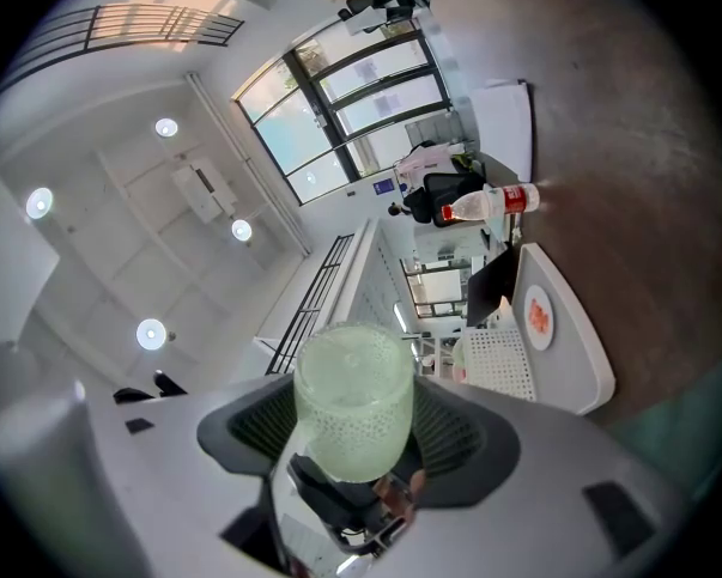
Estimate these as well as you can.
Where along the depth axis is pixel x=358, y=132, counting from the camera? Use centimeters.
303.1 cm.
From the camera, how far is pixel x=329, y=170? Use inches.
147.3 in.
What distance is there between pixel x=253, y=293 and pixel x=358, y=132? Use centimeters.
470.3 cm.
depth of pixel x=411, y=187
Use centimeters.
304.0 cm.
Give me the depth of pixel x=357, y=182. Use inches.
143.7 in.
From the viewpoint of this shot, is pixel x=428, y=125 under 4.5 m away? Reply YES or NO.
YES.
